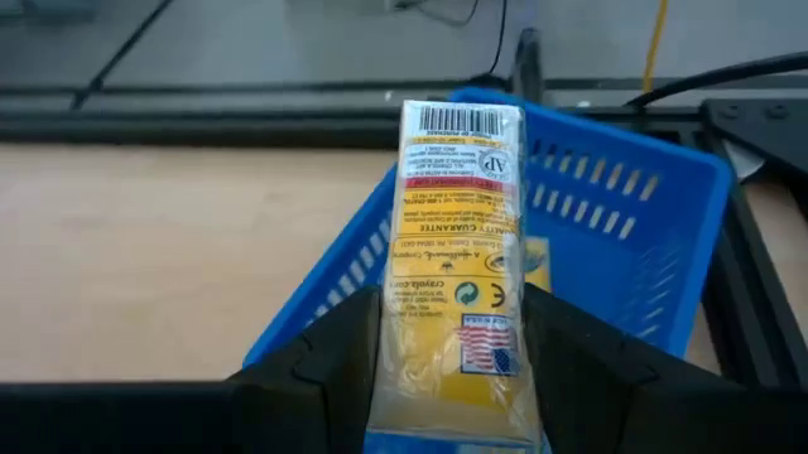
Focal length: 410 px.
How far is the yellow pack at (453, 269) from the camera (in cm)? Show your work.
Physical size ≈ 3.2 cm
Endpoints: (385, 263), (522, 277)
Size in pixels = √((522 − 385)² + (277 − 263)²) = 138 px
Distance = focal length × physical size / size in pixels = 410 × 3.2 / 138 = 9.5 cm
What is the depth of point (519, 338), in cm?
9.0
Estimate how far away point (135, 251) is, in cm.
24.3
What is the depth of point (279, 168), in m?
0.266
